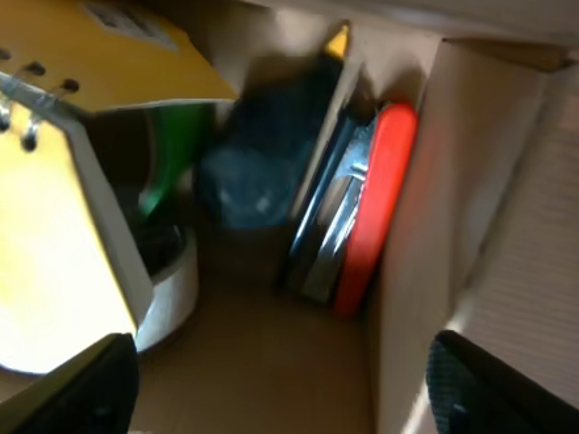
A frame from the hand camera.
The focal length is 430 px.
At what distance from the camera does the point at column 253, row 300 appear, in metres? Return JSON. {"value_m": 0.210}
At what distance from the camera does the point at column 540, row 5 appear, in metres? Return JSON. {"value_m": 0.161}
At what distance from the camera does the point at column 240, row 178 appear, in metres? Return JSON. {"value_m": 0.182}
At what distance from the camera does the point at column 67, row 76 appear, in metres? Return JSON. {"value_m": 0.109}
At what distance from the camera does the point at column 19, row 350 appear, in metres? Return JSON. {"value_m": 0.125}
